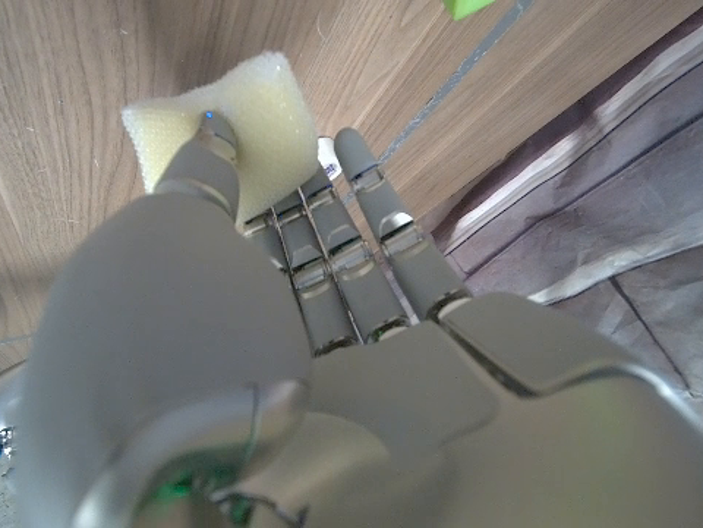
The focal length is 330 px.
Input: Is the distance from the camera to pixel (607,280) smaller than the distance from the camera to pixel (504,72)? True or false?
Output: false
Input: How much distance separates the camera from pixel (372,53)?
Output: It's roughly 26.2 centimetres from the lens.
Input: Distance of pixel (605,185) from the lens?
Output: About 51.1 centimetres.
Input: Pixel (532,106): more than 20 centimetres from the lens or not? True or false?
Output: true
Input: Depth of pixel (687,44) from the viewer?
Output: I'd estimate 43.5 centimetres.
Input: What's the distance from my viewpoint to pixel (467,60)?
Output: About 32.0 centimetres from the camera.
